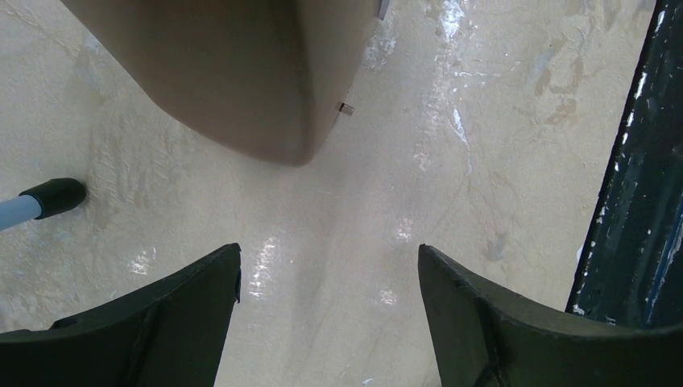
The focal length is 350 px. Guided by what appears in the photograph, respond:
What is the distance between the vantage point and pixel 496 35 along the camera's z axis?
0.225m

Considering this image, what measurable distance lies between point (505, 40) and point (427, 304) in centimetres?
18.6

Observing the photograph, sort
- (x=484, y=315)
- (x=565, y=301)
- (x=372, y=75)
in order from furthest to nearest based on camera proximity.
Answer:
(x=565, y=301) > (x=372, y=75) > (x=484, y=315)

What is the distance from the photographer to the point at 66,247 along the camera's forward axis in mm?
214

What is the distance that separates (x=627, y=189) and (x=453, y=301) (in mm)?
230

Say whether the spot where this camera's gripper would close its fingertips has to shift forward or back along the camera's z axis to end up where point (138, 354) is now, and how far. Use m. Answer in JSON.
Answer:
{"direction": "back", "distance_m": 0.073}

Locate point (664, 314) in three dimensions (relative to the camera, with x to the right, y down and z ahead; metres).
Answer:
(0.247, 0.092, 0.267)

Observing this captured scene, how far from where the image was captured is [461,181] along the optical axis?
238 millimetres

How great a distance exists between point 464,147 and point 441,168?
2.1 centimetres

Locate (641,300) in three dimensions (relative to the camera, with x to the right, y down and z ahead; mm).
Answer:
(229, 80, 266)

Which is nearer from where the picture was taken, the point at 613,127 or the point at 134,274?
the point at 134,274

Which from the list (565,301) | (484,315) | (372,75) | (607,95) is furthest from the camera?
(565,301)

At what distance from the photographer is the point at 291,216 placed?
228 millimetres

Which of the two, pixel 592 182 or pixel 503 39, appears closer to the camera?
pixel 503 39

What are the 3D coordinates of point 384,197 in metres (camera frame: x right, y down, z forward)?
(0.025, 0.001, 0.234)

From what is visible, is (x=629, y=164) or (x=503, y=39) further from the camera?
(x=629, y=164)

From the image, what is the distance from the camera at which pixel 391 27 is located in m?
0.217

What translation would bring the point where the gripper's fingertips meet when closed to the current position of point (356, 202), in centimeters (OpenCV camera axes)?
(1.4, -2.0, 8.4)

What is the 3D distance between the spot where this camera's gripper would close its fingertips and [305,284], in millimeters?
98

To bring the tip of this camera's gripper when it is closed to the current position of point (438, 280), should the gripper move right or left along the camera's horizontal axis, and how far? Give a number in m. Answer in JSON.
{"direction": "right", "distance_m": 0.039}

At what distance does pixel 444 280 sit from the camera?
11.2cm

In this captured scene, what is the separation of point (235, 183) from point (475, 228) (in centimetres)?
16.7

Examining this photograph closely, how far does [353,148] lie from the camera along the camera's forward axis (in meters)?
0.226

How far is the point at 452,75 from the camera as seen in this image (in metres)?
0.226

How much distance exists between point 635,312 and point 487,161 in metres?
0.174

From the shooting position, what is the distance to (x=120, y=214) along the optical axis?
0.215 metres

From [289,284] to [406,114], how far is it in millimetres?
138
